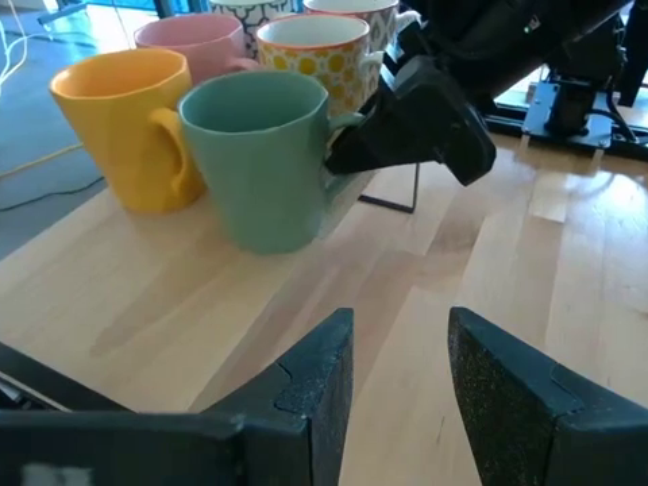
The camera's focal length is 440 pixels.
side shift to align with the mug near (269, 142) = left by 2.4 inches
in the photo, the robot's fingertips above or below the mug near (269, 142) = below
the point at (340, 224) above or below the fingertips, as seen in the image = above
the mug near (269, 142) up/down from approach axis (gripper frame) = up by 1.1 inches
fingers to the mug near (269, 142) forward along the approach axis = 5.8 inches
